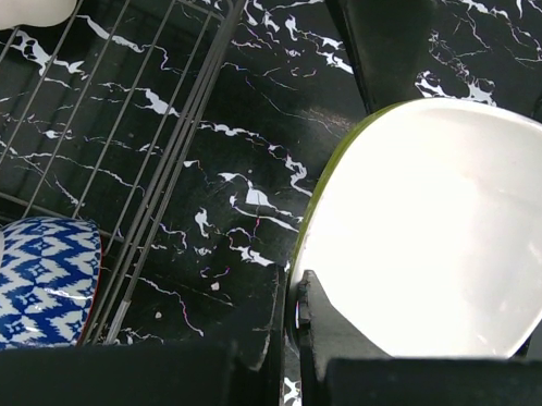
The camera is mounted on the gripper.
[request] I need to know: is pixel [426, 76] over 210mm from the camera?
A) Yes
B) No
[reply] A
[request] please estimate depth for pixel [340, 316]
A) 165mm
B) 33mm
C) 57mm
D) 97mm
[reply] D
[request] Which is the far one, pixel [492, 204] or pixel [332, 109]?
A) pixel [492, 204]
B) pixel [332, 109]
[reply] B
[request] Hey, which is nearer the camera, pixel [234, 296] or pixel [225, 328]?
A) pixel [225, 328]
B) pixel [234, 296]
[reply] A
